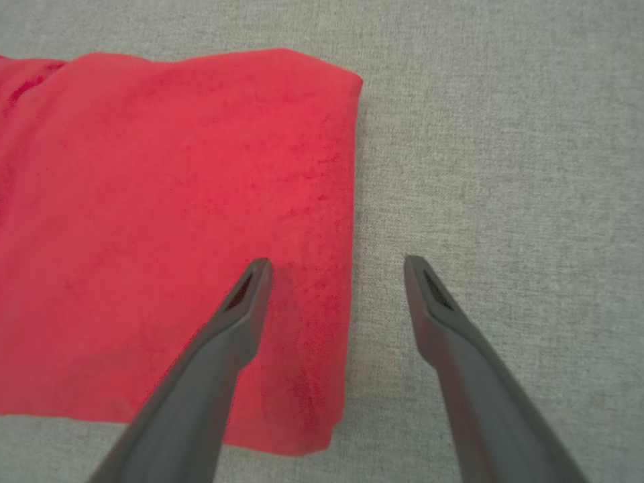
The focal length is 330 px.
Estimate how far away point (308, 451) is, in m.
0.118
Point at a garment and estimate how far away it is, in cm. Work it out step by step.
Pixel: (129, 172)
Edges: (117, 421), (135, 58)
Apparent size = sqrt((135 - 117)**2 + (421 - 58)**2) = 363 px
Actual size ~ 15.1 cm
Distance from the camera = focal length * actual size / apparent size = 330 * 15.1 / 363 = 13.7 cm
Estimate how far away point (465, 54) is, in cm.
15.1
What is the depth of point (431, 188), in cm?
14.1
